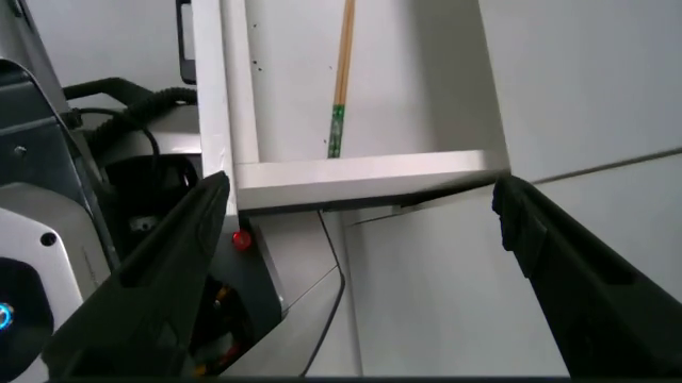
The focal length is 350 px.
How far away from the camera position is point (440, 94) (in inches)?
16.99

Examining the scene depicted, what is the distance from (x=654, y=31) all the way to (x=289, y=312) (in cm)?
46.9

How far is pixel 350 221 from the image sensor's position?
0.652m

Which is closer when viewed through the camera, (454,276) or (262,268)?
(454,276)

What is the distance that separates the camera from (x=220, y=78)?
0.214 meters

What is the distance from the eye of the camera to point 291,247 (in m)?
0.511

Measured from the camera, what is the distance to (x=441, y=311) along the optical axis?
36.3 centimetres

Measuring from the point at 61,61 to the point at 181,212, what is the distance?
83.5cm

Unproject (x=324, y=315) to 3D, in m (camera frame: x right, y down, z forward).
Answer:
(-0.019, 0.179, 0.507)

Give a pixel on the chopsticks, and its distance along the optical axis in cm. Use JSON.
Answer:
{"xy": [341, 75], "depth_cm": 40.7}

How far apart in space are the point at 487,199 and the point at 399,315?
0.829 feet

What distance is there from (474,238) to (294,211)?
206mm

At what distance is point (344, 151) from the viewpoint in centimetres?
39.5

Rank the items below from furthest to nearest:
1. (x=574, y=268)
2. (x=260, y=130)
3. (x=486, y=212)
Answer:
1. (x=260, y=130)
2. (x=486, y=212)
3. (x=574, y=268)

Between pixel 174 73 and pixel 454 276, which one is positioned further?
pixel 174 73

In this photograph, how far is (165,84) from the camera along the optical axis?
72.4cm

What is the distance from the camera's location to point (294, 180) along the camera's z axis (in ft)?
0.819

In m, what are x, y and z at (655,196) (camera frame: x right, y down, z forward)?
(0.154, 0.001, 0.164)
